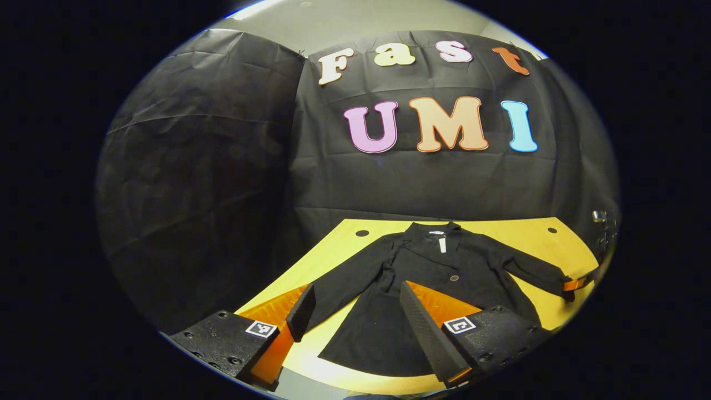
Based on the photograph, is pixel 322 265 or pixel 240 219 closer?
pixel 322 265

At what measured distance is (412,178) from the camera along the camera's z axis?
80.0 cm

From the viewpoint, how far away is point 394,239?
56.5 cm

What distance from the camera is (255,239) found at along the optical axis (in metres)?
0.702

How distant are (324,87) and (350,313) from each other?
122.5cm

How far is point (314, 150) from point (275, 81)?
56.9 centimetres

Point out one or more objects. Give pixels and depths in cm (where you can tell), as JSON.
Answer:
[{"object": "yellow table", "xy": [545, 239]}, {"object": "black coat", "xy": [438, 271], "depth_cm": 36.9}]

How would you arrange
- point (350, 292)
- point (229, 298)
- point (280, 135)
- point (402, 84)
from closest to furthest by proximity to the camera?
point (350, 292)
point (229, 298)
point (402, 84)
point (280, 135)

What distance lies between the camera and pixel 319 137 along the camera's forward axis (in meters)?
0.947

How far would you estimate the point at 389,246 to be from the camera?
0.523 metres

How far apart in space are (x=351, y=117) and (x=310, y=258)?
80.8 centimetres

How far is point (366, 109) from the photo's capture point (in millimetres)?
802

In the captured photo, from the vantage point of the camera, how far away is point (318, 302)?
325mm

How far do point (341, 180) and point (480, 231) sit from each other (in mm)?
742

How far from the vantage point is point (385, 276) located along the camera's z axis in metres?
0.387

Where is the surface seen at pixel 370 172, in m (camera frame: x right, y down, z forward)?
(0.075, -0.173, 0.893)

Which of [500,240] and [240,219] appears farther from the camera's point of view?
[240,219]

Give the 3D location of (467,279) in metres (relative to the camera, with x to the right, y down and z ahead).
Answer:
(0.261, 0.205, 0.308)
